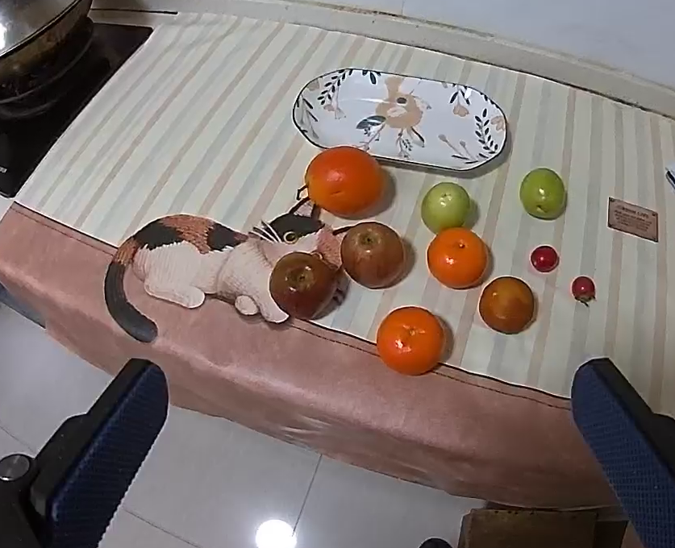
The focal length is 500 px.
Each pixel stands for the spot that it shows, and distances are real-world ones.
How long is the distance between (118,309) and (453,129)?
469mm

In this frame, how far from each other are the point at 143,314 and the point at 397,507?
0.861m

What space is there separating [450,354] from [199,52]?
1.987 ft

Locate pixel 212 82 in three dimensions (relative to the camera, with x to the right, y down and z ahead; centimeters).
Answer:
(-19.2, -28.4, 69.0)

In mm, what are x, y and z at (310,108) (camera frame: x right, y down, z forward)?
(-37, -217, 626)

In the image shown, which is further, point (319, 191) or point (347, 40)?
point (347, 40)

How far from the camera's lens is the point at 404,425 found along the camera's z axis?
449mm

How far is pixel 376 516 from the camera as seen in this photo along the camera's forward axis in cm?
109.5

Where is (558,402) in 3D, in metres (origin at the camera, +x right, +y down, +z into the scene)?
(0.216, 0.133, 0.447)

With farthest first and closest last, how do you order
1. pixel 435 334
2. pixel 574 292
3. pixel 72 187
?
pixel 72 187
pixel 574 292
pixel 435 334

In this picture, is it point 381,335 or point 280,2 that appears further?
point 280,2

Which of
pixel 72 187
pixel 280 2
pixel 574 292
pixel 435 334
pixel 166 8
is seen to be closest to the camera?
pixel 435 334

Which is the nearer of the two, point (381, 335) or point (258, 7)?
point (381, 335)

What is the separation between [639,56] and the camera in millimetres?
576

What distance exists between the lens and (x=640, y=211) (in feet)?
1.794

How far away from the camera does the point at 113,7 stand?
82.2cm

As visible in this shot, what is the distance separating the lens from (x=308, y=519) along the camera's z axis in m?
1.097

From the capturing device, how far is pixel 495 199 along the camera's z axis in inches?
22.23

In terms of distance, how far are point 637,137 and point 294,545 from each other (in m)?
1.112

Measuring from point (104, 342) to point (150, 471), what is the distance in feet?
2.461

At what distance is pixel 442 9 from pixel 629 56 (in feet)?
0.963

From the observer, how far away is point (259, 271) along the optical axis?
53.4 cm

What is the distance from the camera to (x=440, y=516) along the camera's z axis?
108.3 cm
